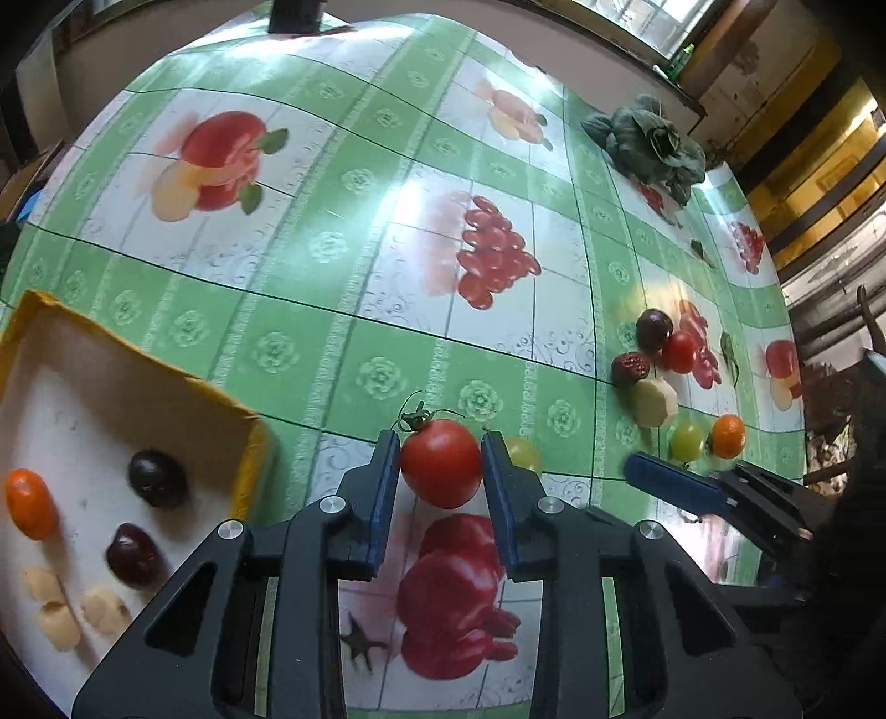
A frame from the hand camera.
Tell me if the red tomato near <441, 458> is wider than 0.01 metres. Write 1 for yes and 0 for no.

1

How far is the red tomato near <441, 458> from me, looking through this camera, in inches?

4.5 inches.

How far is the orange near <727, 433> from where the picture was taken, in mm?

185 millimetres.

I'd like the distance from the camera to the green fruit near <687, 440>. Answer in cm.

17.6 centimetres.

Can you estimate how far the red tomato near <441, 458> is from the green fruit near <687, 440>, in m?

0.174 metres.

